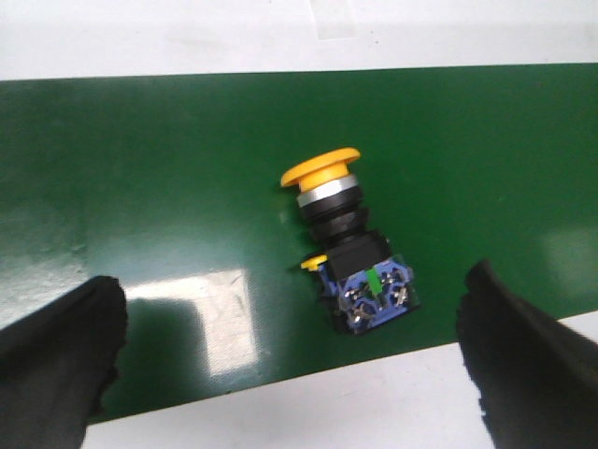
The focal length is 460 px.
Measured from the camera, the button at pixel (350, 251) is 0.20 meters away.
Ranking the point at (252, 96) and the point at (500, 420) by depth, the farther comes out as the point at (252, 96).
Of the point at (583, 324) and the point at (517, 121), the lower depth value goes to the point at (517, 121).
